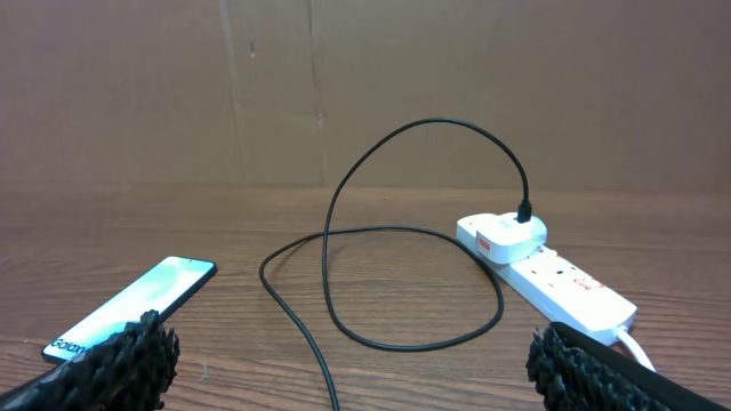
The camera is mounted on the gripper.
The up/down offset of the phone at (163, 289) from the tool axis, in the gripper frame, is 17.9 cm down.
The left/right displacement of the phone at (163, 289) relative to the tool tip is 21.6 cm left.
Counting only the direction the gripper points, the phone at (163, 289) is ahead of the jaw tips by 25.1 cm.
